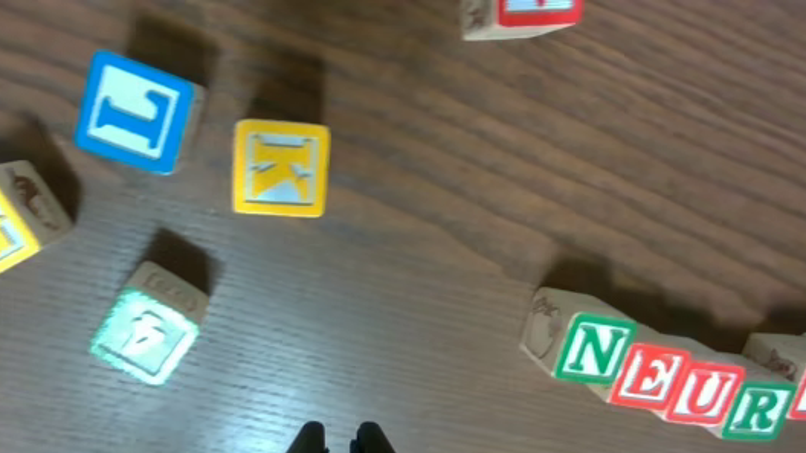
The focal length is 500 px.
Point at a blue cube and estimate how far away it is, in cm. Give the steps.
Pixel: (133, 113)
Edge pixels: (84, 96), (187, 134)
Apparent size = √((187 - 84)² + (134 - 96)²) = 110 px
Physical size ≈ 3.2 cm
Depth = focal length · physical size / apparent size = 500 · 3.2 / 110 = 14.5 cm
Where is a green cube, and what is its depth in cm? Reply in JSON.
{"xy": [148, 330], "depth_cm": 17.4}
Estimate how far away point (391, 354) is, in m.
0.22
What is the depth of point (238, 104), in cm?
18.3
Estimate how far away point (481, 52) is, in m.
0.19
